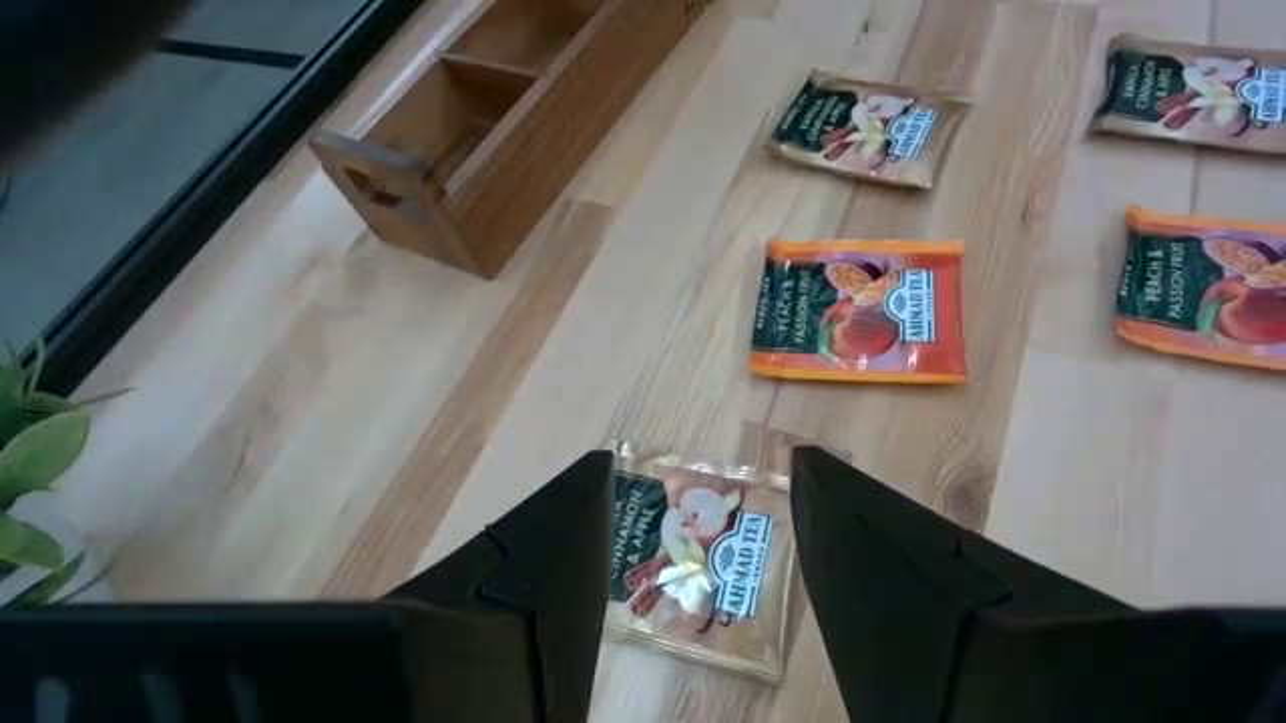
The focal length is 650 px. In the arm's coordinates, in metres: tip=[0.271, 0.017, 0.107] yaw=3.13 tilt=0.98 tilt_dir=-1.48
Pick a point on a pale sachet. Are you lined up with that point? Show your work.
Pale sachet: at (696, 567)
Where the gripper would land if it went straight down: (739, 637)
Error right in the image ≈ -0.011 m
Error up in the image ≈ 0.022 m
Image right, in the arm's axes = (cos(yaw), sin(yaw)) = (cos(3.13), sin(3.13)) = (-1.000, 0.012)
Image up, in the arm's axes = (-sin(yaw), cos(yaw)) = (-0.012, -1.000)
Move = error right × image right + error up × image up = -0.011 × (-1.000, 0.012) + 0.022 × (-0.012, -1.000) = (0.011, -0.022) m
Goal = tip + move = (0.271, 0.017) + (0.011, -0.022) = (0.282, -0.005) m
Distance to move = √(0.011² + (-0.022)²) = 0.025 m
Lined up (within 0.02 m)? 0.025 ≥ 0.02, so no
